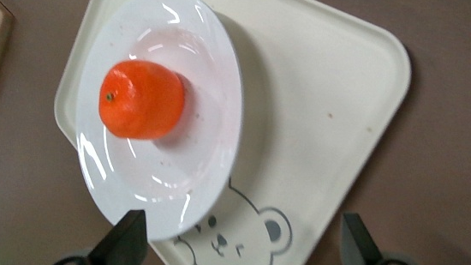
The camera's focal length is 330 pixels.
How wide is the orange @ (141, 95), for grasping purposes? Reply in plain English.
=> It's about 67 millimeters across.
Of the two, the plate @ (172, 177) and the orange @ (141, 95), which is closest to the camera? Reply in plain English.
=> The orange is in front.
